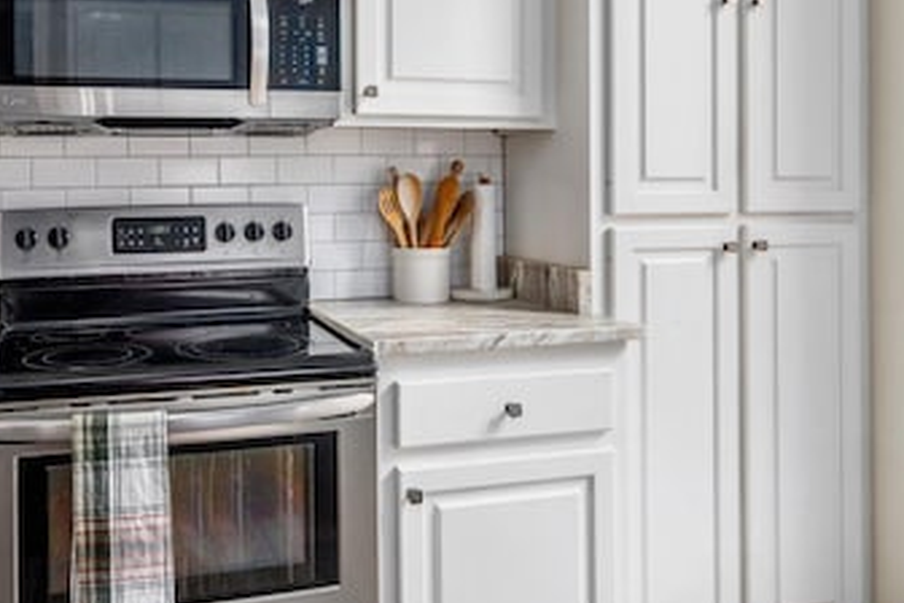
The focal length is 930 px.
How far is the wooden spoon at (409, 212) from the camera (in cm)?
240.8
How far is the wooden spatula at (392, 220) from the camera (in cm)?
238.1
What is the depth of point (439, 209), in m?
2.39
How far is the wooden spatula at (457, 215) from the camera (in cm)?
241.8
